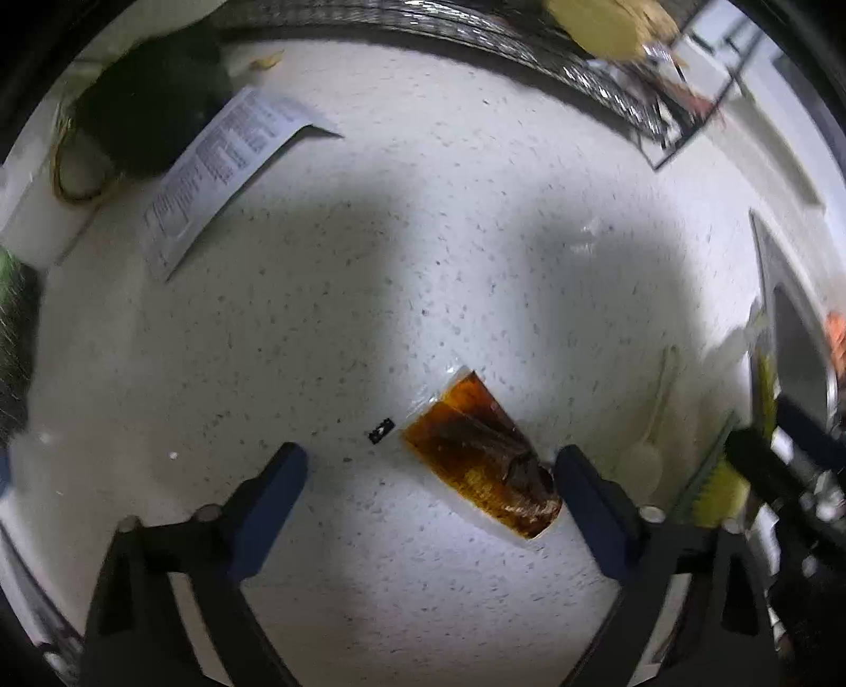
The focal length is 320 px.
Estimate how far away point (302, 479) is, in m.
0.093
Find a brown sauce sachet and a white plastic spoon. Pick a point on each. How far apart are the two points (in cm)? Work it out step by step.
Brown sauce sachet: at (479, 457), depth ≈ 9.6 cm
White plastic spoon: at (648, 444), depth ≈ 11.1 cm
Difference across the image ≈ 8.0 cm
Depth difference = 11.1 − 9.6 = 1.5 cm
Total distance = √(difference across the image² + depth difference²) = √(8.0² + 1.5²) = 8.1 cm
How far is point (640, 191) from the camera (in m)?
0.125
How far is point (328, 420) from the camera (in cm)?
9.8
